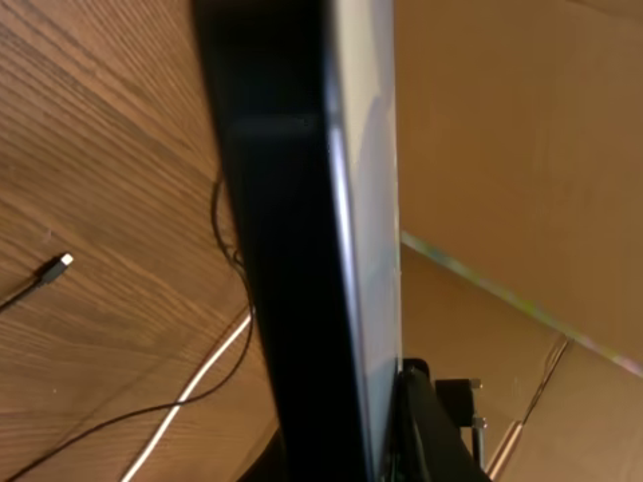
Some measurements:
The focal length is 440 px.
nearer item, point (40, 269) vs point (460, 205) - Point (40, 269).
closest to lens, point (36, 185) or point (180, 376) - Point (36, 185).
nearer to lens (point (478, 237) / point (517, 153)) - Point (517, 153).
point (438, 328) distance to camera - 38.7 inches.
point (438, 328) distance from point (180, 376) - 23.6 inches.
